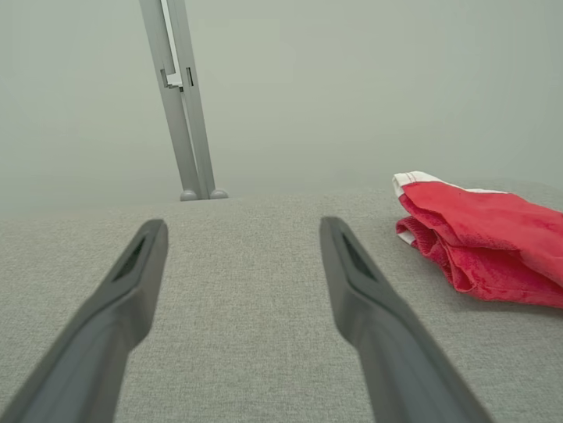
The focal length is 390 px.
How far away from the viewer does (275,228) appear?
44.0 cm

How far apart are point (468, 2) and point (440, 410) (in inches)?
29.88

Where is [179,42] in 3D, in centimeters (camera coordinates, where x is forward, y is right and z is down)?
(68.4, -18.8, -31.3)

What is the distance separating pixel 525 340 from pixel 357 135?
53.8 centimetres

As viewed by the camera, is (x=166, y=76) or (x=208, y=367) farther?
(x=166, y=76)

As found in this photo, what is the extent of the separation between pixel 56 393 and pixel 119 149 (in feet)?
2.686

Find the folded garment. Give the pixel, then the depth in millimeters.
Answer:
(518, 252), 302 millimeters

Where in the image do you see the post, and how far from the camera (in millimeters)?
(175, 75), 720 millimeters

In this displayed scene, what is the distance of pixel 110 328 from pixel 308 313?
266 millimetres

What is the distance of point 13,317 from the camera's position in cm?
33.1

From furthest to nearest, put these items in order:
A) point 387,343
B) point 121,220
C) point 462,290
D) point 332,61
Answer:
point 332,61 → point 121,220 → point 462,290 → point 387,343

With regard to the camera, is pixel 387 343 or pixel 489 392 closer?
pixel 387 343

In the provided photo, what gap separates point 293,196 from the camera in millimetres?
521

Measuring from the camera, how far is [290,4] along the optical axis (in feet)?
2.149

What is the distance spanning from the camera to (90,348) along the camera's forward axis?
0.066 m

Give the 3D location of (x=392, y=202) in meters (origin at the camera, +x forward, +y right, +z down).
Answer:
(0.484, 0.132, -0.010)

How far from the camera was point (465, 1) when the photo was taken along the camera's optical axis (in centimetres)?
66.1

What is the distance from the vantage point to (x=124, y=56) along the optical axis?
2.296 feet

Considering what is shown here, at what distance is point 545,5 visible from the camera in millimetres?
667
